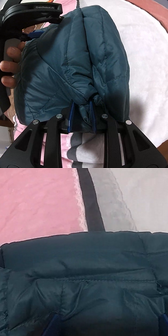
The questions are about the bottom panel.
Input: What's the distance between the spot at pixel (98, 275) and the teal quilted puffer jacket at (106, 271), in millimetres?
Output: about 8 mm
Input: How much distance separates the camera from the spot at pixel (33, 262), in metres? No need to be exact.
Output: about 0.16 m
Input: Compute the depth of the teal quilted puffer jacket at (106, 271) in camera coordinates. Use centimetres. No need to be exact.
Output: about 14 cm
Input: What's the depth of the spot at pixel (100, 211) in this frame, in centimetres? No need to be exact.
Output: about 28 cm
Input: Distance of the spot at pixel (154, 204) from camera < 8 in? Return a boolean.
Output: false
